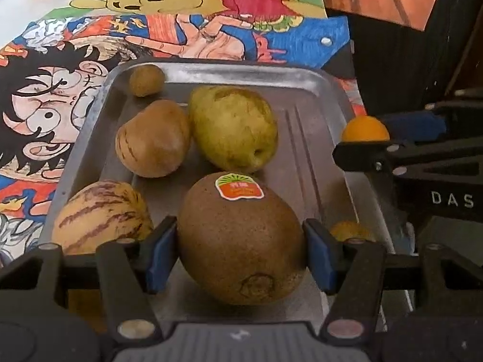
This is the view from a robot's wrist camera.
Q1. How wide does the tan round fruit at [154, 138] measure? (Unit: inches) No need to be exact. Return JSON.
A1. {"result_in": 2}

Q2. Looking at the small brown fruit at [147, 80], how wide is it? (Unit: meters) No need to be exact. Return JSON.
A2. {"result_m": 0.03}

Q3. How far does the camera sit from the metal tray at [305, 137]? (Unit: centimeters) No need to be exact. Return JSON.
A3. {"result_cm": 27}

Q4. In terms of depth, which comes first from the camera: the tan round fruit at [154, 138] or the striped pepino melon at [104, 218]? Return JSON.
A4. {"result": "striped pepino melon"}

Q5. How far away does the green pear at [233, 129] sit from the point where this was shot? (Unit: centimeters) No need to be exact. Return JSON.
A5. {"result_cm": 20}

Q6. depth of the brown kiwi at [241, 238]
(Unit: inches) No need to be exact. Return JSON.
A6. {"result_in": 5}

